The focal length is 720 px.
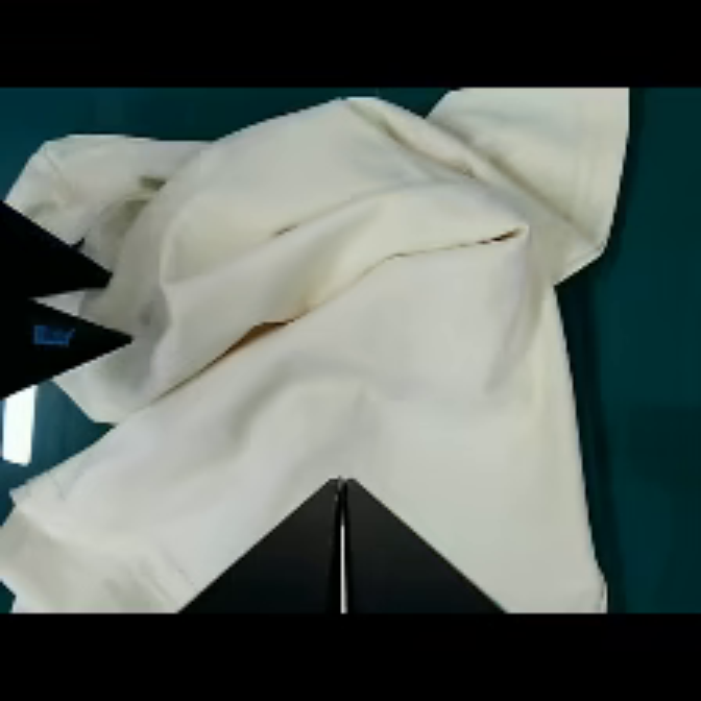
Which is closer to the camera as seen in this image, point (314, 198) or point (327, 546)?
point (327, 546)

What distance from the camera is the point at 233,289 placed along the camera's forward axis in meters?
0.353

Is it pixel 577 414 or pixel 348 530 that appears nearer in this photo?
pixel 348 530

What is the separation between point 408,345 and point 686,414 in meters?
0.125

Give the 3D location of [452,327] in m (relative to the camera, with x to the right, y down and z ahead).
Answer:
(0.071, -0.030, 0.342)

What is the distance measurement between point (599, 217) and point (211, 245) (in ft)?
0.601

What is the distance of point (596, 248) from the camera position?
0.321 m

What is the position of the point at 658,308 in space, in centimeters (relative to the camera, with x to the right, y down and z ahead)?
(15.6, -3.6, 31.6)

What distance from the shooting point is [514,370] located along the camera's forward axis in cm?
33.7

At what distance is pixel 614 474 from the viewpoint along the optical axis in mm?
327

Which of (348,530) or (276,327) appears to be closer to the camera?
(348,530)

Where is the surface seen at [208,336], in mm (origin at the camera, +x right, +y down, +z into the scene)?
(-48, -27, 361)

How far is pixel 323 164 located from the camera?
0.349 m

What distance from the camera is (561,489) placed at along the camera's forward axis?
1.085 ft

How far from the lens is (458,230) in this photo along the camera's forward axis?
33.4 cm

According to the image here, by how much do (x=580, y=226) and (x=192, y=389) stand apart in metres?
0.202

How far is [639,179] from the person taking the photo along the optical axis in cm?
31.8

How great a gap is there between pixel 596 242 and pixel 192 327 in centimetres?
19.3

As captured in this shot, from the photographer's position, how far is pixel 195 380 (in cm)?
37.1

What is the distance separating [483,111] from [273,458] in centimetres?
19.8

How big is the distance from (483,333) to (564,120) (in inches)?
4.03
